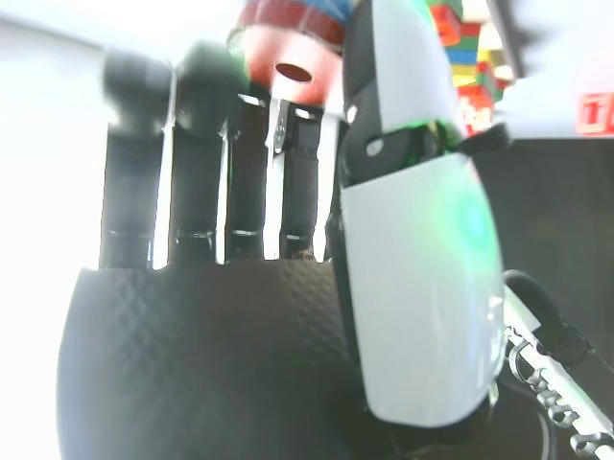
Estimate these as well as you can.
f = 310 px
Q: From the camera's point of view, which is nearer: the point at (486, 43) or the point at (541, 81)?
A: point at (486, 43)
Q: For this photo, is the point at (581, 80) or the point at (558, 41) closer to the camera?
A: point at (558, 41)
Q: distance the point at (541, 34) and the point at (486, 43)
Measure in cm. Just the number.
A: 4.5
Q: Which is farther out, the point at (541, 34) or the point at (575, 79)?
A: point at (575, 79)
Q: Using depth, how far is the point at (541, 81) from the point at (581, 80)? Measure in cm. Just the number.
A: 3.3
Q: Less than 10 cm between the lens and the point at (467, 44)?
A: no
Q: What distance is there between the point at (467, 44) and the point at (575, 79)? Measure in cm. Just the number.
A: 17.8
